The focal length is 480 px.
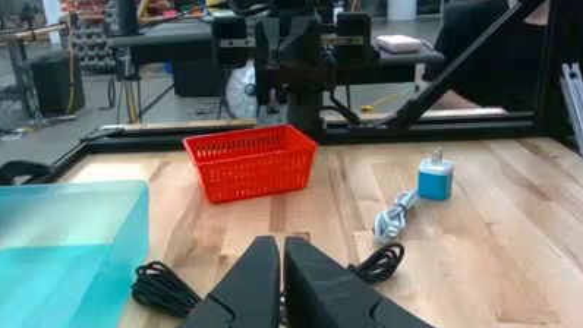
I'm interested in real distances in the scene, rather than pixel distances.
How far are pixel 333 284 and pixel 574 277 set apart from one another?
1.269 ft

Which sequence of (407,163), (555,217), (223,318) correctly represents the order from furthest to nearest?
(407,163) → (555,217) → (223,318)

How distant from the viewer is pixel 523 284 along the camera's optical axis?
1.275 feet

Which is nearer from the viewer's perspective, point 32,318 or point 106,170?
point 32,318

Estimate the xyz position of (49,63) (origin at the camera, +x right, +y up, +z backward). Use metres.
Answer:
(-1.869, 0.777, -3.474)

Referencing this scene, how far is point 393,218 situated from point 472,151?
0.720 ft

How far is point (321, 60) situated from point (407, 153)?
0.602ft

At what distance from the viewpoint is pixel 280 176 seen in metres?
0.573

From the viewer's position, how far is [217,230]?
1.586 ft

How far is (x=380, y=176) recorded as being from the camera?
60.0cm

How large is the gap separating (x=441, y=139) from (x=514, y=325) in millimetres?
393

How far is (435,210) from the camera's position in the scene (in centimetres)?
50.5

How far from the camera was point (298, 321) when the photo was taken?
0.282 ft

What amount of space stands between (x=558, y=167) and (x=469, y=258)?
0.243 metres

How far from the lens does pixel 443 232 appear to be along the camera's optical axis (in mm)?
458

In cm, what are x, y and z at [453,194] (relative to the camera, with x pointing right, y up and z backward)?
(17.6, -3.3, -54.4)

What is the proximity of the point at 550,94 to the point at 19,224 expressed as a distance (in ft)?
2.320

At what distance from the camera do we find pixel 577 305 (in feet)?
1.203

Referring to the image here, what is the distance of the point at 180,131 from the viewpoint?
73.4 centimetres

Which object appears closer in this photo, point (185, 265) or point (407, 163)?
point (185, 265)

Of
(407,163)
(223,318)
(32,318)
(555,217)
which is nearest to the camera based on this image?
(223,318)

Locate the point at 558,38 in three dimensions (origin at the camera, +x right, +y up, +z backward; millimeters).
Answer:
(363, 171, -696)
